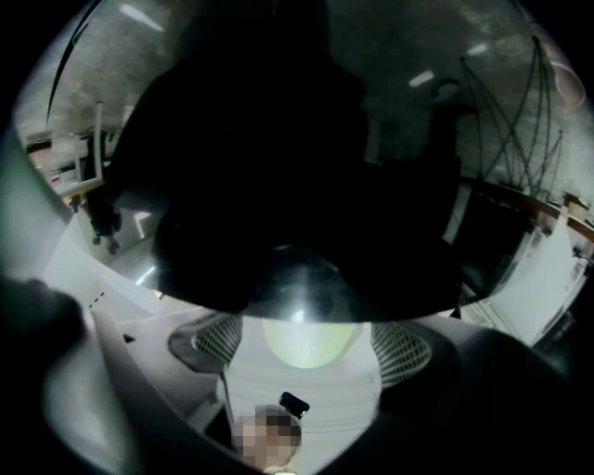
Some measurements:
Q1. Depth of the surface at (355, 346) from the viewer?
(A) 0.516 metres (B) 1.911 metres (C) 0.993 metres
A1. (C) 0.993 metres

Q2. Depth of the surface at (367, 342) from the viewer?
(A) 2.764 metres (B) 4.917 metres (C) 0.873 metres (D) 1.554 metres
A2. (C) 0.873 metres

Q3. What's the length of the vector from the surface at (367, 342) to the surface at (355, 346)?
(A) 0.035 metres (B) 0.061 metres (C) 0.185 metres (D) 0.106 metres
A3. (C) 0.185 metres

